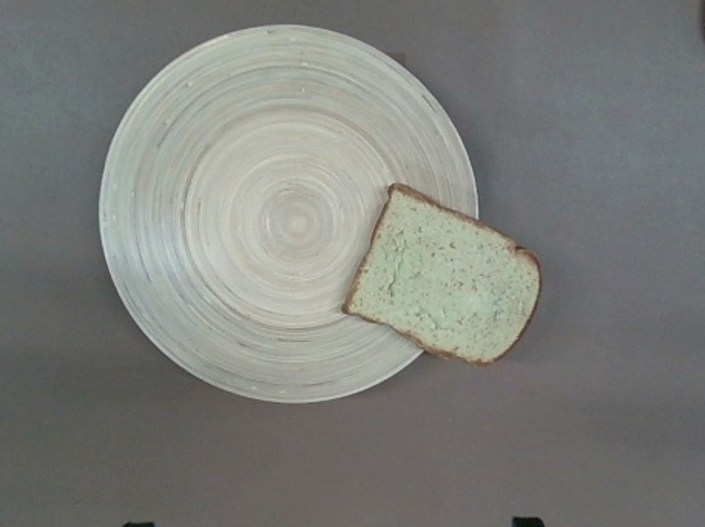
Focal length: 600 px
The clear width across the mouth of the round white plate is 0.28 m.
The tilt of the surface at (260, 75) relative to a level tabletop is 18 deg.
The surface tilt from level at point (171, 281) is 16 deg.
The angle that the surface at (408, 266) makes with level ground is 18 deg.
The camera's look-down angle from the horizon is 84 deg.
